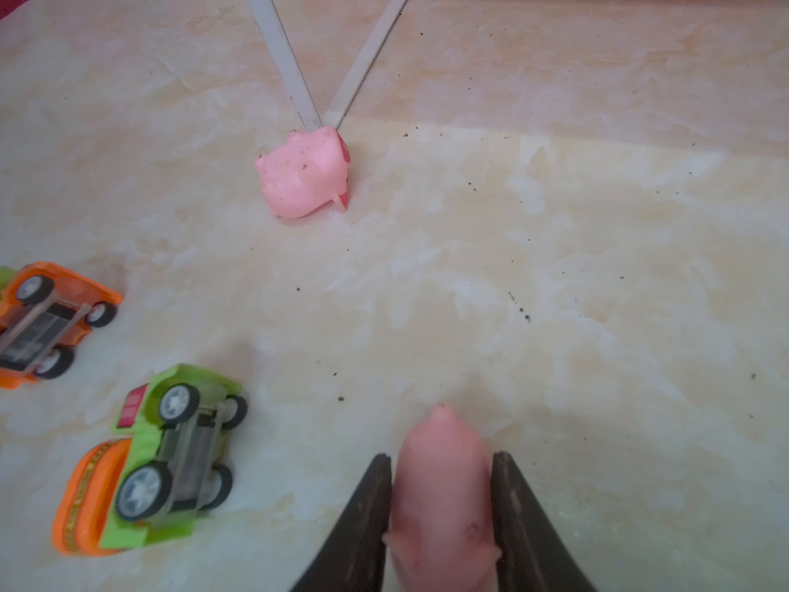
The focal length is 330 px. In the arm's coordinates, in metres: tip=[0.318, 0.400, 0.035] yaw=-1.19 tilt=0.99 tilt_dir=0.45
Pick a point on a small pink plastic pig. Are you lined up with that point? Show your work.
Small pink plastic pig: pixel (303, 173)
Where the gripper would land if lowered vertically: (436, 470)
Error right in the picture ≈ -0.056 m
Error up in the picture ≈ 0.108 m
Picture right, in the arm's axes = (cos(yaw), sin(yaw)) = (cos(-1.19), sin(-1.19)) = (0.372, -0.928)
Picture up, in the arm's axes = (-sin(yaw), cos(yaw)) = (0.928, 0.372)
Move = error right * picture right + error up * picture up = -0.056 * (0.372, -0.928) + 0.108 * (0.928, 0.372) = (0.079, 0.092) m
Target = tip + move = (0.318, 0.400) + (0.079, 0.092) = (0.397, 0.492) m
Distance to move = sqrt(0.079^2 + 0.092^2) = 0.121 m
Lined up (within 0.02 m)? 0.121 >= 0.02, so no
